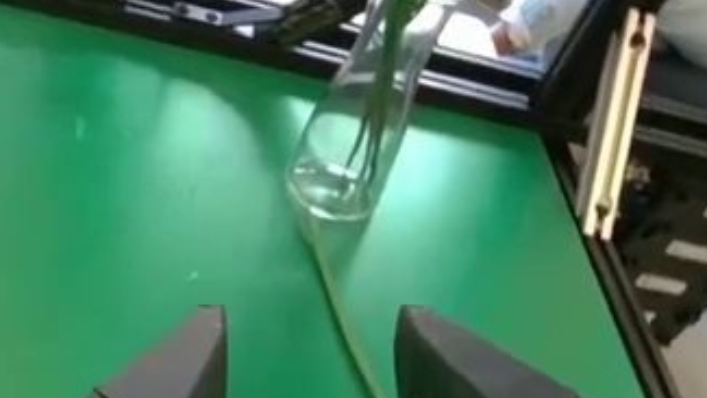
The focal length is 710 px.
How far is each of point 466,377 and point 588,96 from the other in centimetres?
49.6

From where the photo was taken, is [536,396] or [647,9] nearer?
[536,396]

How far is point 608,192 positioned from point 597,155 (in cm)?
2.6

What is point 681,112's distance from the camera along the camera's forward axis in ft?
2.085

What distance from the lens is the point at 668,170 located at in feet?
1.932

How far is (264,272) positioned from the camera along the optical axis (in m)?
0.364

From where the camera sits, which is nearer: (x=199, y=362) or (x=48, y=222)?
(x=199, y=362)

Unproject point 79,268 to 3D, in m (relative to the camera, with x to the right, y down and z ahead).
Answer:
(-0.132, 0.033, 0.323)

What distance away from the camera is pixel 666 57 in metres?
1.570

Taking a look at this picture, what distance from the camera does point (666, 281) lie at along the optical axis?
0.654 meters

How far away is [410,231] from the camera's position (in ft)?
1.409

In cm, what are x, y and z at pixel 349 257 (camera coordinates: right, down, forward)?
(-0.4, 3.3, 39.5)

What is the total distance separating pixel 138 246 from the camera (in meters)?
0.345

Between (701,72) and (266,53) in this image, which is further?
(701,72)

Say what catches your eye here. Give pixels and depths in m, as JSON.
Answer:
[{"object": "stem", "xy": [353, 351], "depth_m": 0.345}]

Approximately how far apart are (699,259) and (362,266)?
0.373 meters

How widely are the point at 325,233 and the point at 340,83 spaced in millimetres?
88

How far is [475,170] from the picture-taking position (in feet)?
1.645
